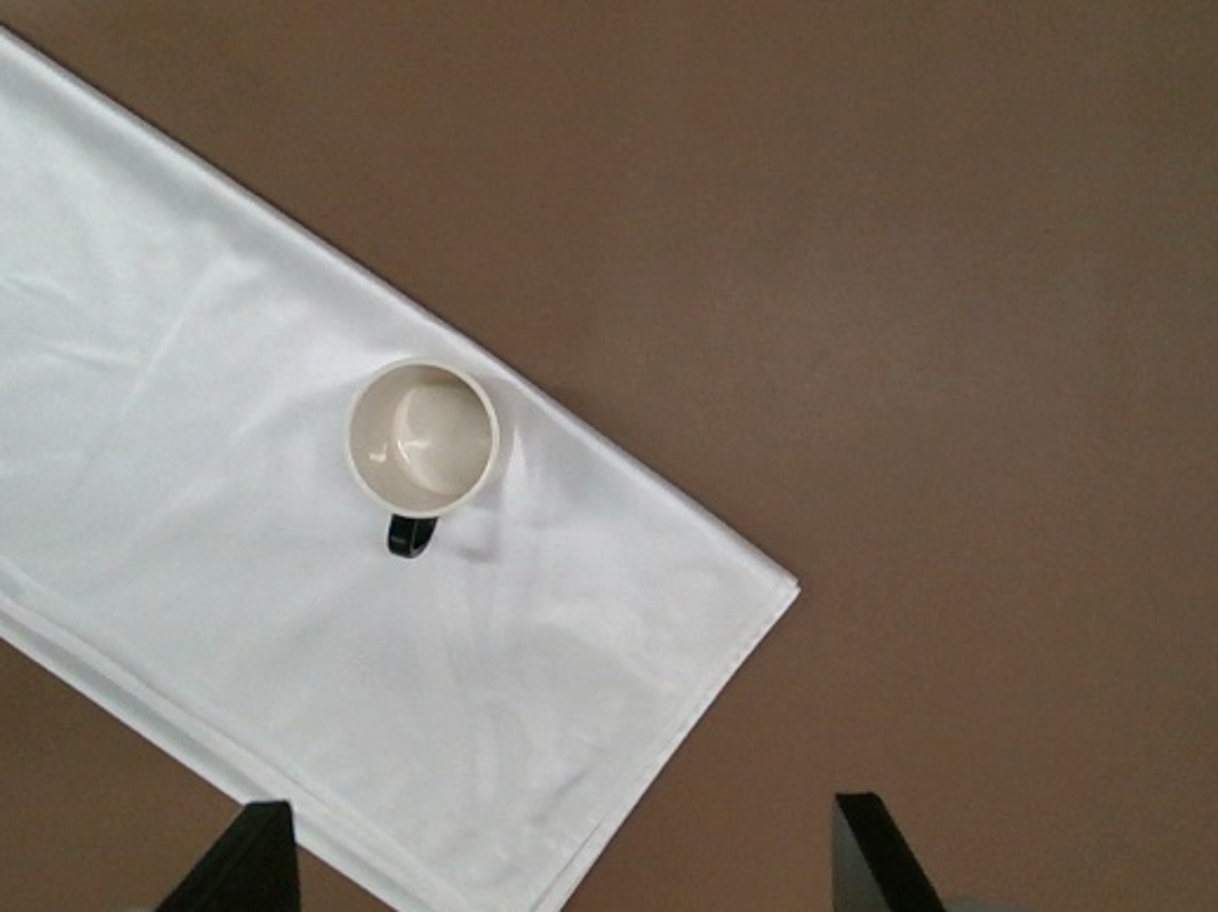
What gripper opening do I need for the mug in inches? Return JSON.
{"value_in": 4.0}
